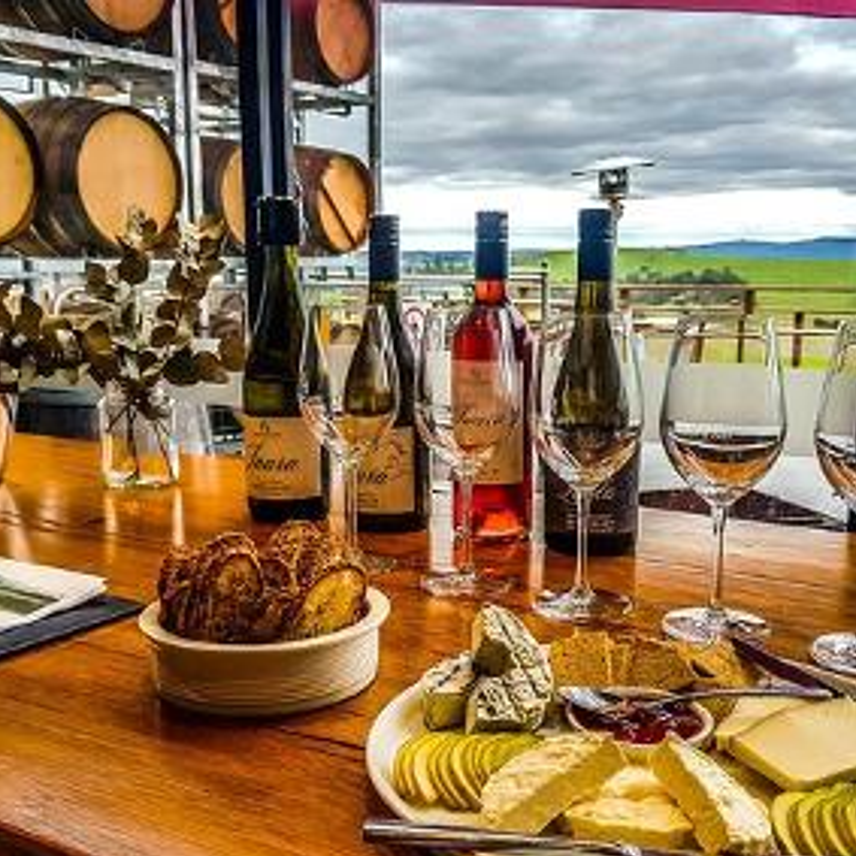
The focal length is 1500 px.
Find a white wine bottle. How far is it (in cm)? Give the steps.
Location: (276, 382)
Edge pixels: (273, 198), (285, 518)
Span in pixels = sqrt((285 - 273)**2 + (518 - 198)**2) = 320 px
True span ~ 29.7 cm
Distance from the camera = focal length * true span / span in pixels = 1500 * 29.7 / 320 = 139.2 cm
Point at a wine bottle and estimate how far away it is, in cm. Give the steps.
Location: (591, 355)
Edge pixels: (594, 210), (594, 552)
Span in pixels = 552 - 210 = 342 px
True span ~ 27.7 cm
Distance from the camera = focal length * true span / span in pixels = 1500 * 27.7 / 342 = 121.5 cm
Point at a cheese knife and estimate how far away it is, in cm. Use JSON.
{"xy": [624, 851], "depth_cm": 68.6}
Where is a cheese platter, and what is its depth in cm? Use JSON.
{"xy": [663, 787], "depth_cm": 72.9}
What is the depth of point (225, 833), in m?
0.759
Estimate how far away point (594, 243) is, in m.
1.175
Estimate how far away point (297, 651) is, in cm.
88.7
